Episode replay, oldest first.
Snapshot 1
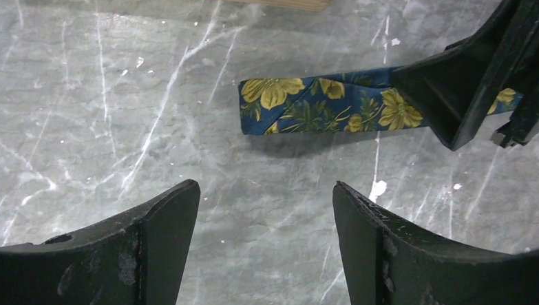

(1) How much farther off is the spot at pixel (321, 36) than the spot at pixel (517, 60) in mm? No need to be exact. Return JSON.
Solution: {"answer_mm": 98}
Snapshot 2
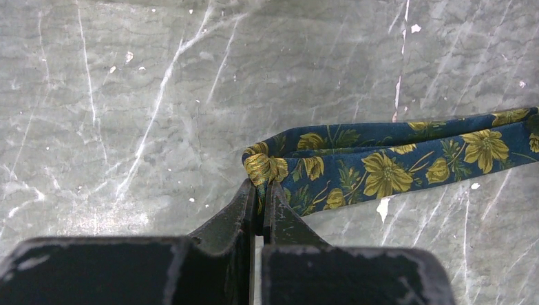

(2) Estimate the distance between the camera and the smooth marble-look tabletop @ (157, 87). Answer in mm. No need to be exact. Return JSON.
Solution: {"answer_mm": 195}
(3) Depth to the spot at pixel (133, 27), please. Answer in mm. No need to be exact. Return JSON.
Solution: {"answer_mm": 188}
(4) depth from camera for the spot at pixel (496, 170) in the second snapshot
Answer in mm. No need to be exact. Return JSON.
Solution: {"answer_mm": 236}
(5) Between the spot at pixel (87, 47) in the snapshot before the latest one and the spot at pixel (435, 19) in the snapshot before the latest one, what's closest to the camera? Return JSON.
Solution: {"answer": "spot at pixel (87, 47) in the snapshot before the latest one"}
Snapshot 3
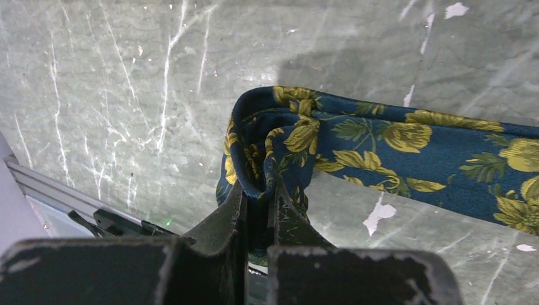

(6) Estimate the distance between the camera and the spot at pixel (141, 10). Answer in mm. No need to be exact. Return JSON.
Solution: {"answer_mm": 207}
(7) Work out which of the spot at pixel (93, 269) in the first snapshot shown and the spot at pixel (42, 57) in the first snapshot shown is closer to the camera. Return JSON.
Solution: {"answer": "spot at pixel (93, 269) in the first snapshot shown"}
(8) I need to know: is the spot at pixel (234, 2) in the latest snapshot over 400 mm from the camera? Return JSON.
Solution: {"answer": false}
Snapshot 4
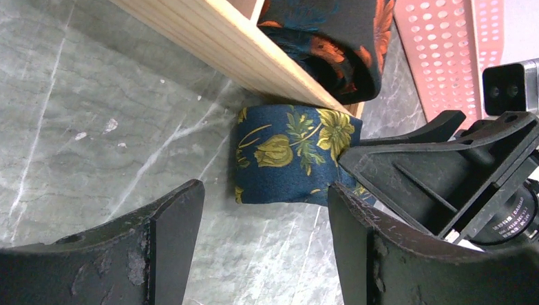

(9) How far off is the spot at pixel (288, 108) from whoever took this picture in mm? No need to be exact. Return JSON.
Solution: {"answer_mm": 169}
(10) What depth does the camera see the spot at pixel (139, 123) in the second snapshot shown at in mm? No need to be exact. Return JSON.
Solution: {"answer_mm": 196}
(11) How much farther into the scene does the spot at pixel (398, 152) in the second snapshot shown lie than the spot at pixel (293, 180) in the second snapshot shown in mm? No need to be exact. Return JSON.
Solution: {"answer_mm": 44}
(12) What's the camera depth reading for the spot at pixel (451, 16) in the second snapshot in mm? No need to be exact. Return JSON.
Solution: {"answer_mm": 225}
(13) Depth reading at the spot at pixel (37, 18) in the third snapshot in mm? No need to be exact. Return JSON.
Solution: {"answer_mm": 262}
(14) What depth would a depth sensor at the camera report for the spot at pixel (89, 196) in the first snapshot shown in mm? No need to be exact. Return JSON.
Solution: {"answer_mm": 212}
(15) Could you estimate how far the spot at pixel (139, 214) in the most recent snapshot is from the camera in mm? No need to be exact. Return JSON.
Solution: {"answer_mm": 98}
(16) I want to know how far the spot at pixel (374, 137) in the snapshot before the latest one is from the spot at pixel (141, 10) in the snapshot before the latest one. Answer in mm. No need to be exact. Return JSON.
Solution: {"answer_mm": 178}
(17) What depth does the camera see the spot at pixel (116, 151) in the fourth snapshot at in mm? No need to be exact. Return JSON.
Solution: {"answer_mm": 139}
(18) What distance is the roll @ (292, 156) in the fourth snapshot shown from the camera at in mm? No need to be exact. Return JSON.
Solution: {"answer_mm": 168}
